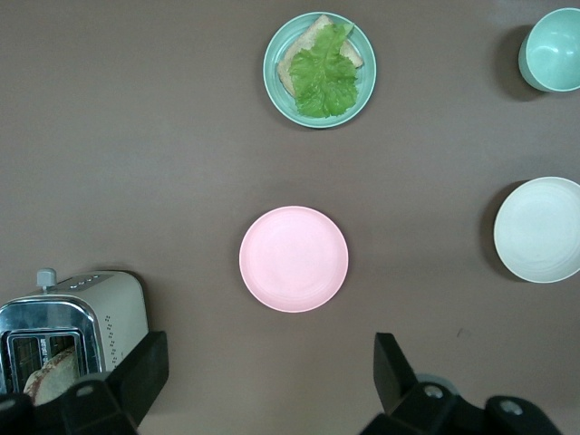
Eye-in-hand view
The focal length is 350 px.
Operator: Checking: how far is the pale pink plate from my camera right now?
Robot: about 664 mm
